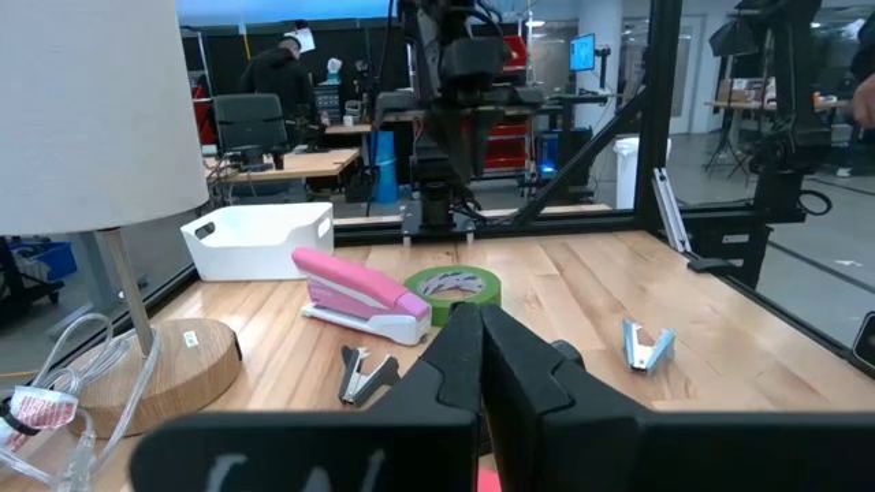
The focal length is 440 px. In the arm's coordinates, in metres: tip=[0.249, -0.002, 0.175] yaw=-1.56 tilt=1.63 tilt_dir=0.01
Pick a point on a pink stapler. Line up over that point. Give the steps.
Pink stapler: pixel (362, 301)
Going straight down, the gripper lands: below the picture
Offset right in the picture: about -0.100 m
Offset up in the picture: about 0.338 m
Picture right, in the arm's axes = (cos(yaw), sin(yaw)) = (cos(-1.56), sin(-1.56)) = (0.011, -1.000)
Picture up, in the arm's axes = (-sin(yaw), cos(yaw)) = (1.000, 0.011)
Move = offset right * picture right + offset up * picture up = -0.100 * (0.011, -1.000) + 0.338 * (1.000, 0.011) = (0.337, 0.104) m
Goal = tip + move = (0.249, -0.002) + (0.337, 0.104) = (0.586, 0.102) m
Distance to move = sqrt(0.337^2 + 0.104^2) = 0.353 m
Lined up to begin with (within 0.02 m)? 0.353 >= 0.02, so no
